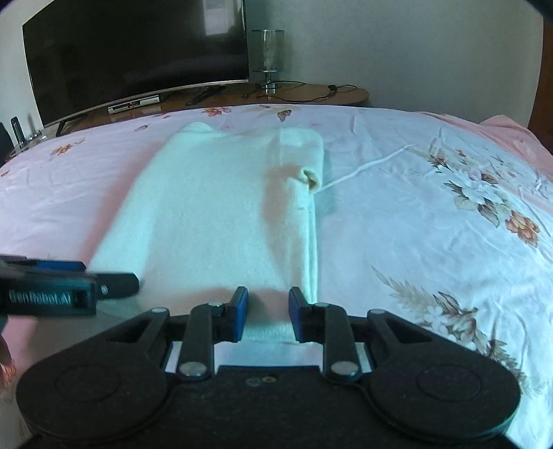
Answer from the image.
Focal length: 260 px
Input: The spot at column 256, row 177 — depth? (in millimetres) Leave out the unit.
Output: 231
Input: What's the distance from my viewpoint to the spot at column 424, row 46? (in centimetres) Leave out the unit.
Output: 83.7
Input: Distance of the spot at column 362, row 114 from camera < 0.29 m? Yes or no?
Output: no
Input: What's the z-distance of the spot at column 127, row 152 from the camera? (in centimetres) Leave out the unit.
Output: 37.7
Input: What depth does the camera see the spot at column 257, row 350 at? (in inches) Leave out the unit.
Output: 5.7
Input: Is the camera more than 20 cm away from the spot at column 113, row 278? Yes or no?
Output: no
